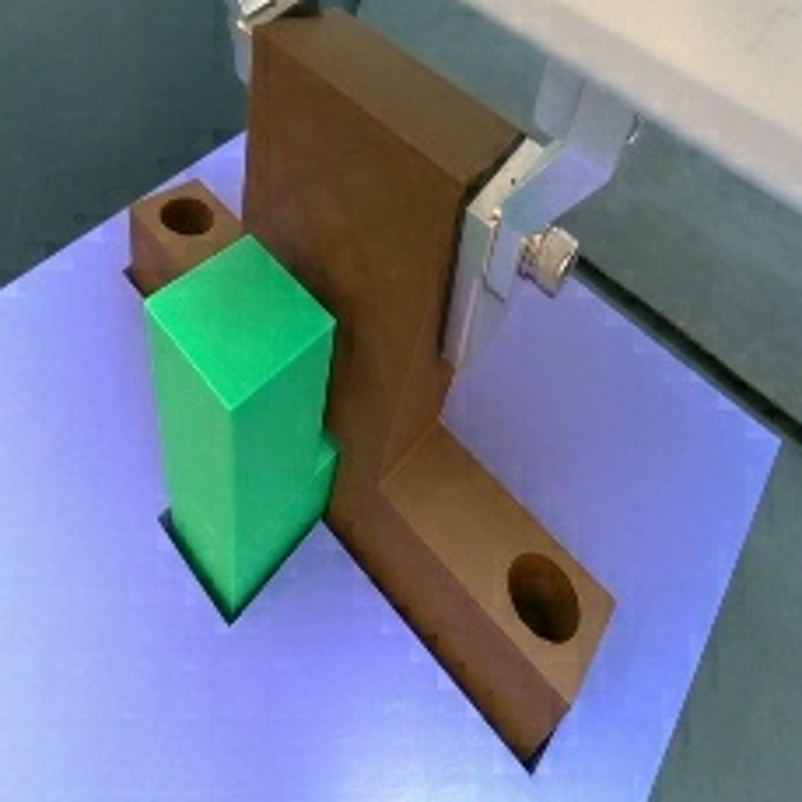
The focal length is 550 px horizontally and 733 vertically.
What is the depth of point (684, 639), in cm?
15.3
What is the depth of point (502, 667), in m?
0.133
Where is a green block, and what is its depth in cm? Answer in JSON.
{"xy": [239, 351], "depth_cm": 11.1}
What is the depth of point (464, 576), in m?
0.135
